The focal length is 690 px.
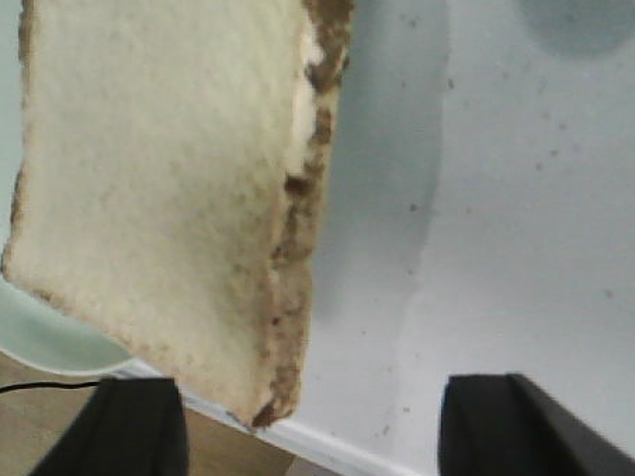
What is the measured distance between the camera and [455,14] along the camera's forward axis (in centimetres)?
17.2

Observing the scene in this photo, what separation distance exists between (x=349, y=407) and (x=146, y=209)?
8.1cm

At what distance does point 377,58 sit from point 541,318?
0.256ft

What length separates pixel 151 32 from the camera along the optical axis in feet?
0.565

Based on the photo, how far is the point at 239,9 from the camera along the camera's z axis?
0.155 metres

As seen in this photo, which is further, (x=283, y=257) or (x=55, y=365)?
(x=55, y=365)

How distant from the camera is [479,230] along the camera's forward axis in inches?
6.87

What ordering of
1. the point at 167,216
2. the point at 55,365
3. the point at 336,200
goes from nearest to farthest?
1. the point at 167,216
2. the point at 336,200
3. the point at 55,365

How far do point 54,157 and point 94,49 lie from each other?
35 millimetres

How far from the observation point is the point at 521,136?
0.167 metres

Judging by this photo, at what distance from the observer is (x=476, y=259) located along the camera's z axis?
176 millimetres

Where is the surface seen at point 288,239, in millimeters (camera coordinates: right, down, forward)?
(-6, 0, 153)

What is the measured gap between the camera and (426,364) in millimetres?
186

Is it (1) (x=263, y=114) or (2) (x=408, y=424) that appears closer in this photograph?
(1) (x=263, y=114)

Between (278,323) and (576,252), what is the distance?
0.071 m

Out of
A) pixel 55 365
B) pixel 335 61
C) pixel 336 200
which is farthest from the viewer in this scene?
pixel 55 365

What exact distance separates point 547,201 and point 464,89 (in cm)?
3.4

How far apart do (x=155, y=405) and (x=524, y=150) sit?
4.25 inches

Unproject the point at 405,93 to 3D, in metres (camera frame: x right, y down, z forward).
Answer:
(0.023, -0.038, 0.181)

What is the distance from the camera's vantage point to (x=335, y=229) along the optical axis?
196mm

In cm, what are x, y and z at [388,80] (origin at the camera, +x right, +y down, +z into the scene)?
(1.9, -4.1, 18.2)

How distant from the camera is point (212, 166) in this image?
16.2 cm

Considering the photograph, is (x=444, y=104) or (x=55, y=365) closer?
(x=444, y=104)
